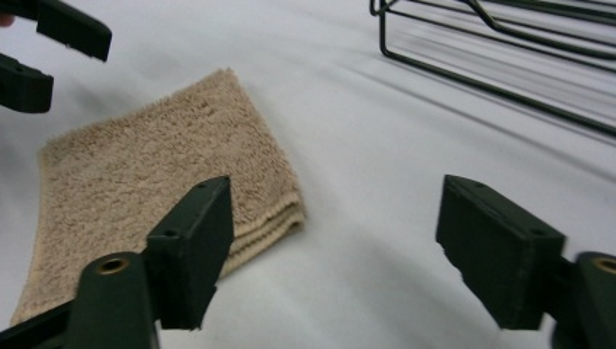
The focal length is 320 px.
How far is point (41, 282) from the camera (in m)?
0.136
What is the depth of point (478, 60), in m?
0.208
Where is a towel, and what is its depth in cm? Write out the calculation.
Pixel: (160, 175)
Opposite edges: (34, 251), (282, 148)
Size in the image = √((282 - 34)² + (251 - 148)²) = 269 px
Physical size ≈ 12.7 cm
Distance from the camera = focal length · physical size / size in the image = 320 · 12.7 / 269 = 15.1 cm
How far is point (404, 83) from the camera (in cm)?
20.5
